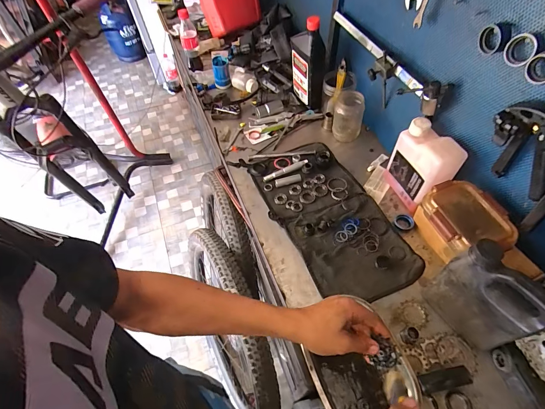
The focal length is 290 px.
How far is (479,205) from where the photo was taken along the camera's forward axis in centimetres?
51.8

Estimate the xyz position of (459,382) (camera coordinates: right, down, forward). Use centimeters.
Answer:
(29.1, 27.7, 45.8)

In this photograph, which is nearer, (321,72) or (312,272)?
(312,272)

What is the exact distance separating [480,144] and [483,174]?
5.5cm

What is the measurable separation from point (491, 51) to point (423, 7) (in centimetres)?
15.6

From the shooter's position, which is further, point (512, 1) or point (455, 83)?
point (455, 83)

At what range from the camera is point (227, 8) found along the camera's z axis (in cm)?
105.7

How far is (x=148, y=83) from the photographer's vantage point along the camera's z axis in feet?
7.68

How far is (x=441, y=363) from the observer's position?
49.7 centimetres

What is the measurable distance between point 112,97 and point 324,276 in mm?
2367

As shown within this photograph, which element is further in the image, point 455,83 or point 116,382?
point 455,83

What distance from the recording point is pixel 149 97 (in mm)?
2266

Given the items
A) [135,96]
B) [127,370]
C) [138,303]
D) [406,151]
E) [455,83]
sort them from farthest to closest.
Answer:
[135,96], [406,151], [455,83], [138,303], [127,370]

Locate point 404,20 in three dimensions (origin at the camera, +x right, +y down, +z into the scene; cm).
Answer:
(26.6, -37.1, 59.3)

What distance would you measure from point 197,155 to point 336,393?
5.471ft

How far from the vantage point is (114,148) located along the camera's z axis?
1947mm

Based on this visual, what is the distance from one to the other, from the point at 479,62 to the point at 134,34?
8.258ft

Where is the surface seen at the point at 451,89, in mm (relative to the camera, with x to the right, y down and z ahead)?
(328, -210, 538)

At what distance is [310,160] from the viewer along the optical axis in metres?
0.75

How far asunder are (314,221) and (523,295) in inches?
14.57

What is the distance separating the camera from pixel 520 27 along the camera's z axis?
416mm

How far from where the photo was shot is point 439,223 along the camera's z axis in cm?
51.6

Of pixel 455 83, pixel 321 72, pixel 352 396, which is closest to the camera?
pixel 352 396
